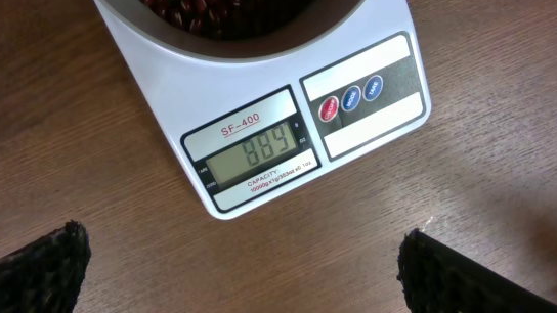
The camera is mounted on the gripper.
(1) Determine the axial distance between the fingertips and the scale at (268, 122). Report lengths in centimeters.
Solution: Roughly 10.1 cm.
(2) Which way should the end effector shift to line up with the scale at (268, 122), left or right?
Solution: Going by the photo, right.
